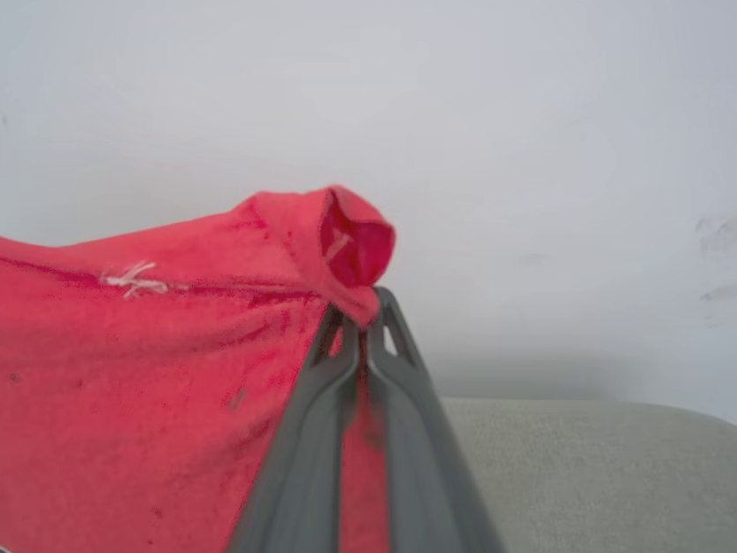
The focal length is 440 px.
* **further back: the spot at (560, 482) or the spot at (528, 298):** spot at (528, 298)
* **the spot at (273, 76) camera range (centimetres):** 37.7
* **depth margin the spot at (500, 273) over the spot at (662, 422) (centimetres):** 8.8
